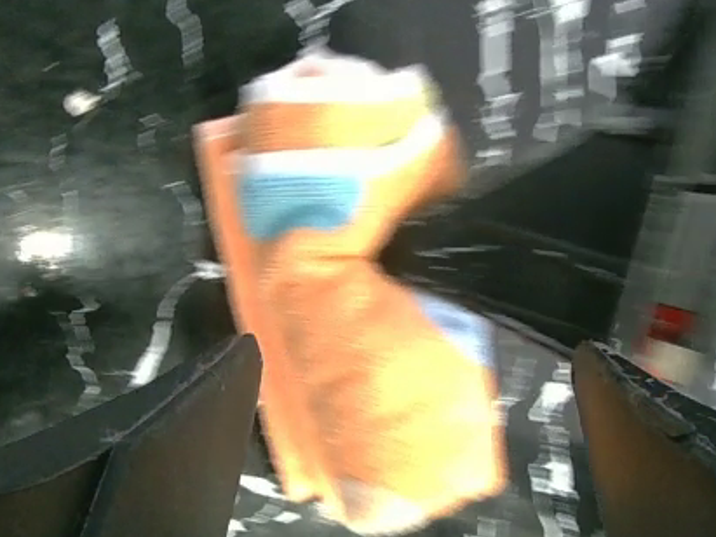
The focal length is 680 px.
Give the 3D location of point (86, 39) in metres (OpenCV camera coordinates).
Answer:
(-0.072, -0.061, 0.188)

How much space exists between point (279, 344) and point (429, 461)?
0.054 m

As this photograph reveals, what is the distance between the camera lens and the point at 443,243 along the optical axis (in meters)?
0.190

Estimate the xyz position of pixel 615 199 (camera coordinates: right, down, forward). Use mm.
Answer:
(64, -17, 164)

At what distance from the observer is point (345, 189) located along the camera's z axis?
0.175m

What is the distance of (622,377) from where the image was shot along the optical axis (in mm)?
120

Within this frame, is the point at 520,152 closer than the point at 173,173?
No

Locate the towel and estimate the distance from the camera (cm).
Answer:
[361,373], 18.7 cm

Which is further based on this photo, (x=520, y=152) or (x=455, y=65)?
(x=520, y=152)

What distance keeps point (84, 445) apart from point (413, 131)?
122mm

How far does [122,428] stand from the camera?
0.097 m

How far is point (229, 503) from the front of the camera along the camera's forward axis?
135mm

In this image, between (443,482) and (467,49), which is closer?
(443,482)

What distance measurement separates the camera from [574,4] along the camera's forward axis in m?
0.292

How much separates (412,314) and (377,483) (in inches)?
1.89

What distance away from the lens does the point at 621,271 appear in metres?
0.165

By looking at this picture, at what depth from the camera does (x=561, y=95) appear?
290mm

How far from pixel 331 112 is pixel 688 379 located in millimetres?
109
